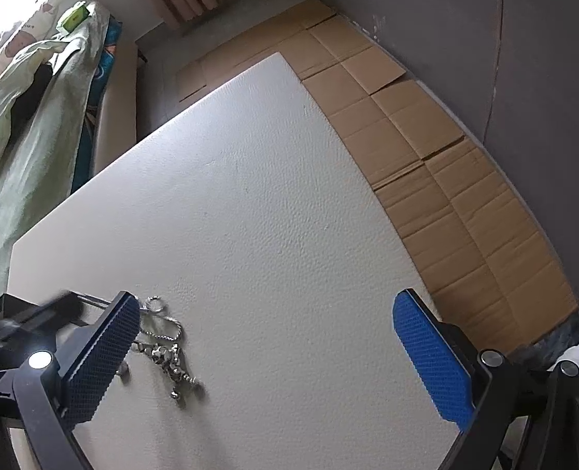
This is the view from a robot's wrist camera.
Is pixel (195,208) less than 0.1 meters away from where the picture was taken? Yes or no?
no
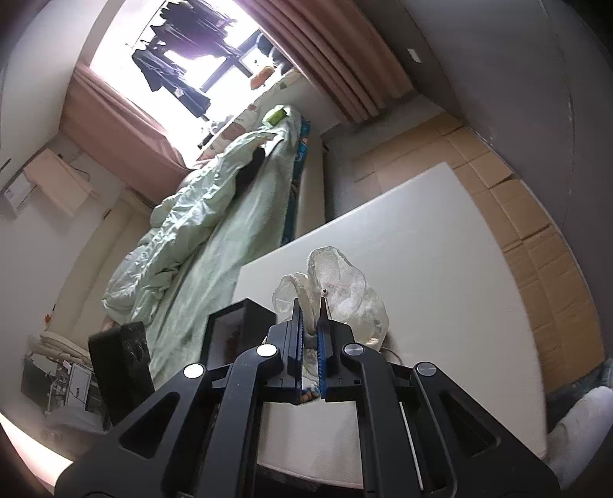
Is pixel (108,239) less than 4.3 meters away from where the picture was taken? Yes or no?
yes
